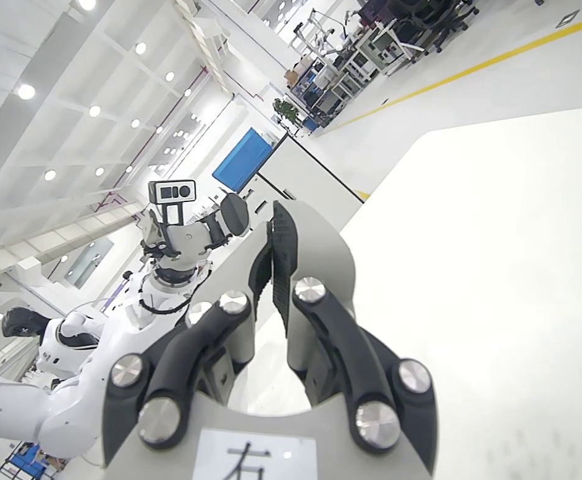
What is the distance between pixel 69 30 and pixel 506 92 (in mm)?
4350

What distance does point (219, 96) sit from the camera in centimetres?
628.7

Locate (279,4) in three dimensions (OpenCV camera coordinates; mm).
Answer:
(-184, -5198, 6001)

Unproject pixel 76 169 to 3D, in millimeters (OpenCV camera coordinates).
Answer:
(-3765, -1246, 4700)

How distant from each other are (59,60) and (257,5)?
4665mm

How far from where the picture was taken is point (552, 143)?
1.083 ft

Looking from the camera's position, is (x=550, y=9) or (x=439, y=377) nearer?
(x=439, y=377)

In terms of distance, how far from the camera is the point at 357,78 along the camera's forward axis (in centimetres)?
608.8

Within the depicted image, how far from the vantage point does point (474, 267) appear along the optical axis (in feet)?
1.042

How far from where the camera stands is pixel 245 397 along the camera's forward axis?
548 millimetres

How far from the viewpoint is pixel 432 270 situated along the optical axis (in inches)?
14.29

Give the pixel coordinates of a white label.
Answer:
(255, 467)

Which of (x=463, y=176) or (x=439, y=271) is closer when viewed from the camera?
(x=439, y=271)

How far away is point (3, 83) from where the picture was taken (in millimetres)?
2559

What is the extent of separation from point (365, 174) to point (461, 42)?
1969 mm

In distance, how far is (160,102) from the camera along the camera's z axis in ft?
18.019

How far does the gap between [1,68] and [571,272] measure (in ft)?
14.044

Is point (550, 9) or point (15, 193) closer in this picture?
point (550, 9)
